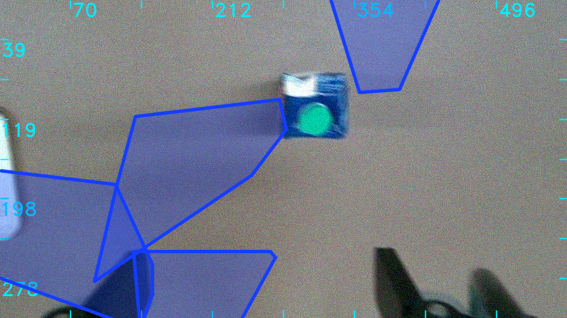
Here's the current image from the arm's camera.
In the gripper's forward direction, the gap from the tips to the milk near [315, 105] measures 23.6 cm.
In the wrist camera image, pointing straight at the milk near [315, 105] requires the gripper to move up.
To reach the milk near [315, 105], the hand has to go right.
